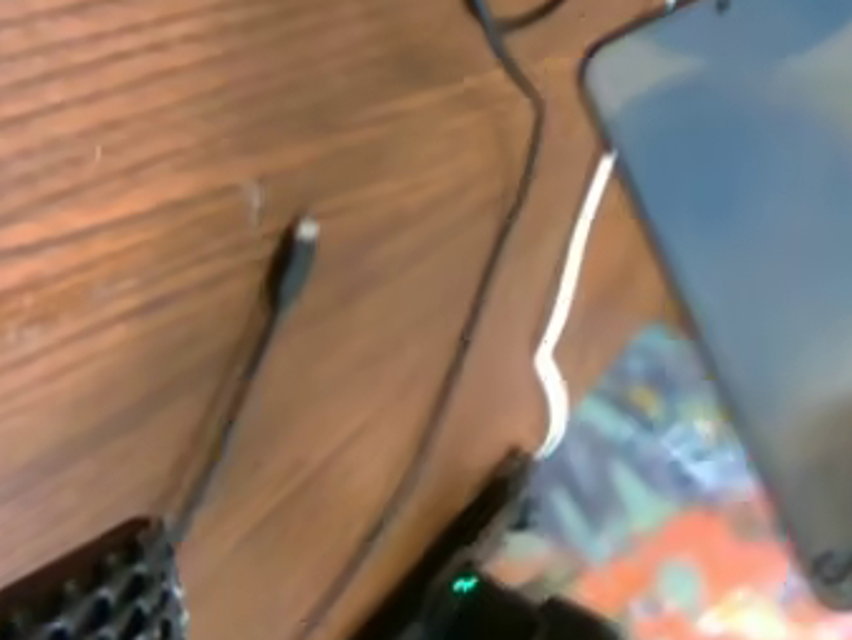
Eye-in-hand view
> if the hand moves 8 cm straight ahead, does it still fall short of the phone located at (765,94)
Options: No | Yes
Yes
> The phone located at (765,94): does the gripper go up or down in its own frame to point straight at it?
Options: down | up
up
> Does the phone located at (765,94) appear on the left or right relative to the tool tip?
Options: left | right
right
